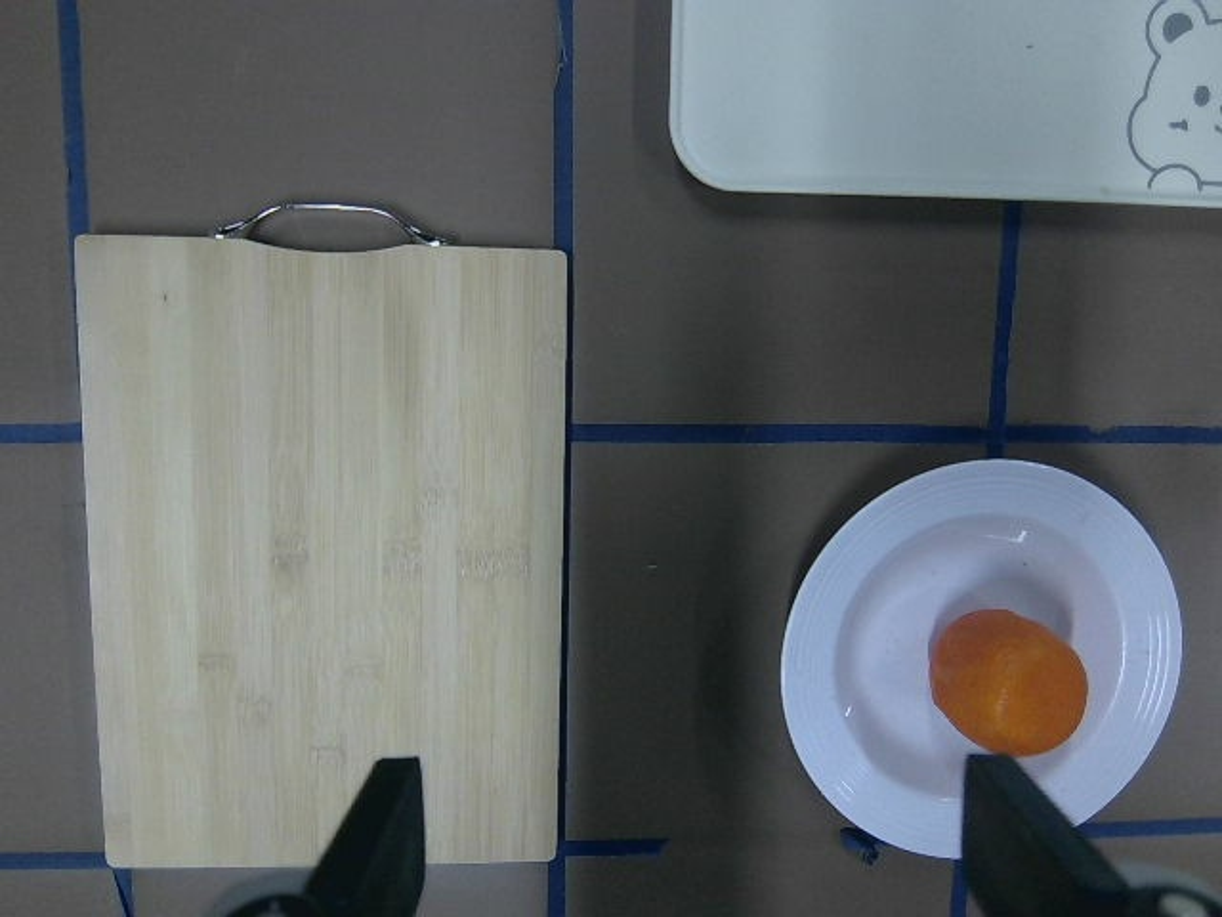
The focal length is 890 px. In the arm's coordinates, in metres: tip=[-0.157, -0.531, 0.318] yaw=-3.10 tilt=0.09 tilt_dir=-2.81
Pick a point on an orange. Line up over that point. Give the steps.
Orange: at (1007, 679)
Spot straight below the gripper: (594, 516)
Error right in the image ≈ 0.200 m
Error up in the image ≈ -0.079 m
Image right, in the arm's axes = (cos(yaw), sin(yaw)) = (cos(-3.10), sin(-3.10)) = (-0.999, -0.042)
Image up, in the arm's axes = (-sin(yaw), cos(yaw)) = (0.042, -0.999)
Move = error right × image right + error up × image up = 0.200 × (-0.999, -0.042) + (-0.079) × (0.042, -0.999) = (-0.203, 0.071) m
Target = tip + move = (-0.157, -0.531) + (-0.203, 0.071) = (-0.360, -0.460) m
Distance to move = √((-0.203)² + 0.071²) = 0.215 m
Lined up before moving (within 0.02 m)? 0.215 ≥ 0.02, so no
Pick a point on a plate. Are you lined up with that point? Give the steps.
Plate: at (995, 533)
Spot straight below the gripper: (594, 516)
Error right in the image ≈ 0.218 m
Error up in the image ≈ -0.015 m
Image right, in the arm's axes = (cos(yaw), sin(yaw)) = (cos(-3.10), sin(-3.10)) = (-0.999, -0.042)
Image up, in the arm's axes = (-sin(yaw), cos(yaw)) = (0.042, -0.999)
Move = error right × image right + error up × image up = 0.218 × (-0.999, -0.042) + (-0.015) × (0.042, -0.999) = (-0.218, 0.006) m
Target = tip + move = (-0.157, -0.531) + (-0.218, 0.006) = (-0.375, -0.525) m
Distance to move = √((-0.218)² + 0.006²) = 0.218 m
Lined up (within 0.02 m)? 0.218 ≥ 0.02, so no
